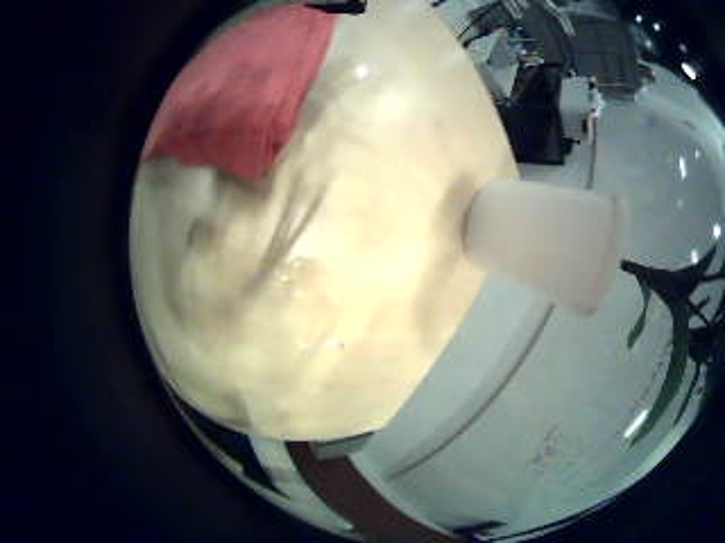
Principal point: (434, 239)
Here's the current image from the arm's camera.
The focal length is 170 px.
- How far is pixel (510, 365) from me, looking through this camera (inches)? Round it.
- Seen from the camera, pixel (510, 365) lies at a depth of 23in.
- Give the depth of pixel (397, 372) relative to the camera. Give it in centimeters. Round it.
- The estimated depth of pixel (397, 372) from the camera is 26cm.
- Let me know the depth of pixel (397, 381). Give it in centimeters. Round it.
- Looking through the camera, pixel (397, 381) is about 27cm away.
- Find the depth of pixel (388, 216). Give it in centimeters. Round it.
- From where the picture was taken, pixel (388, 216) is about 17cm away.
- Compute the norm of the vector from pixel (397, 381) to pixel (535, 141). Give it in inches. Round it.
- The real-world distance between pixel (397, 381) and pixel (535, 141) is approximately 46in.
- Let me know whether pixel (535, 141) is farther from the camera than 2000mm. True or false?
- False.
